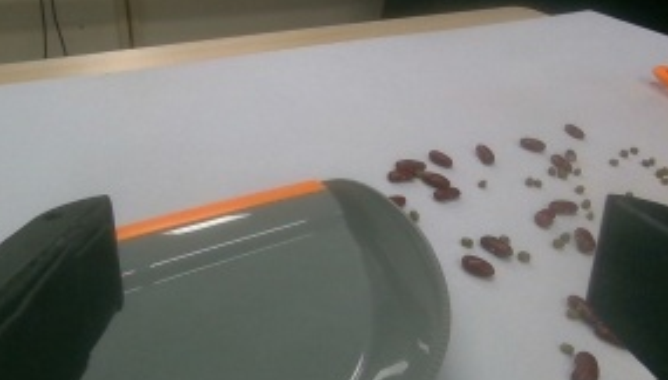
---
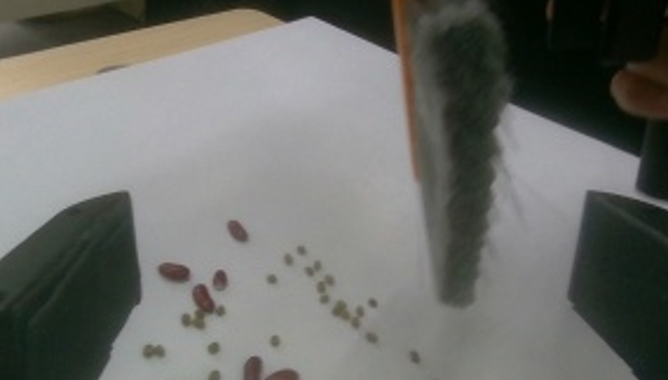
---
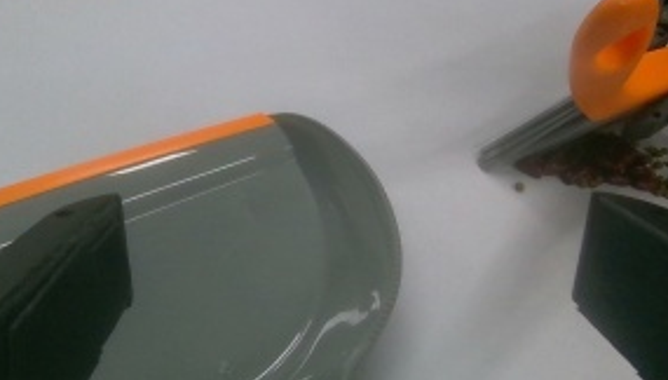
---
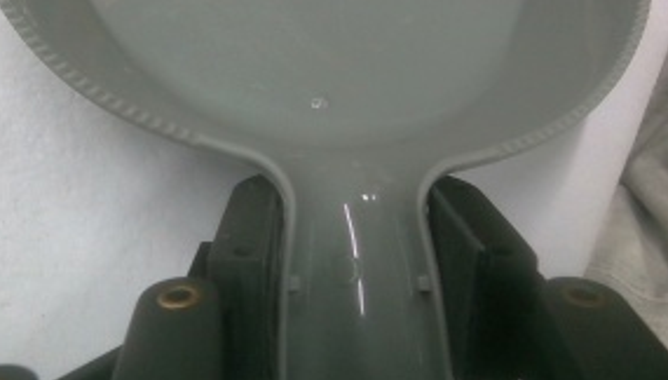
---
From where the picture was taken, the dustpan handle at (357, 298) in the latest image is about 8.8 cm away.
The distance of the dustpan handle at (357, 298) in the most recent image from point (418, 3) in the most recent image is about 9.4 cm.
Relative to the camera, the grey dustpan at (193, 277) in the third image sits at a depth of 19.1 cm.
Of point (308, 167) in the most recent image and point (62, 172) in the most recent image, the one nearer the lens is point (308, 167) in the most recent image.
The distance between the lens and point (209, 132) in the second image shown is 37.0 cm.
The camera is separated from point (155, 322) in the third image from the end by 23.6 cm.
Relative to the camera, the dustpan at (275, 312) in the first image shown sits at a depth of 20.3 cm.
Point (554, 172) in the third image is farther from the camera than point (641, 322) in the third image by 20.0 cm.
